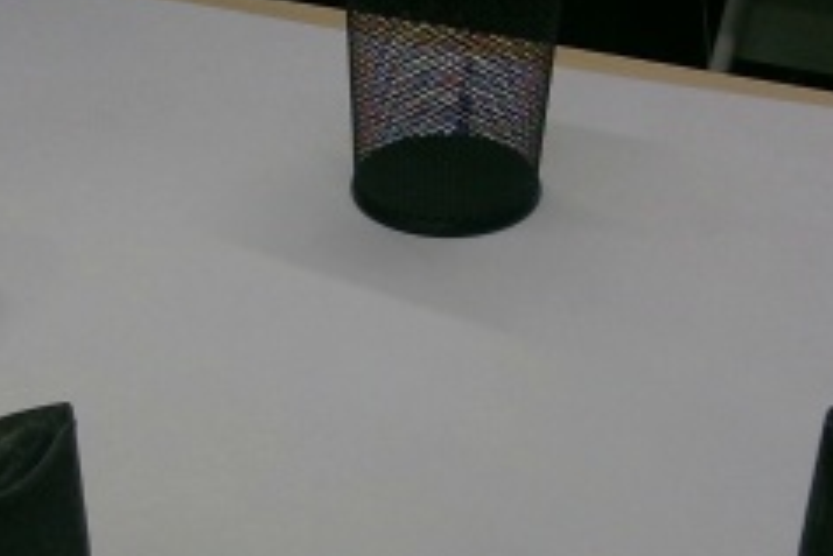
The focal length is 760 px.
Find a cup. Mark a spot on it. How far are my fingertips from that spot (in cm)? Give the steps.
Where the fingertips would meet: pixel (433, 427), depth ≈ 11.2 cm
Cup: pixel (453, 26), depth ≈ 25.6 cm
Forward = object depth − fingertip depth = 25.6 − 11.2 = 14.4 cm
Right of the fingertips ≈ 1.8 cm
Down from the fingertips ≈ -12.7 cm
Distance = √(forward² + right² + down²) = √(14.4² + 1.8² + (-12.7)²) = 19.3 cm
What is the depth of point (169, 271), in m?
0.30
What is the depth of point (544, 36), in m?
0.27
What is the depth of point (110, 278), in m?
0.29
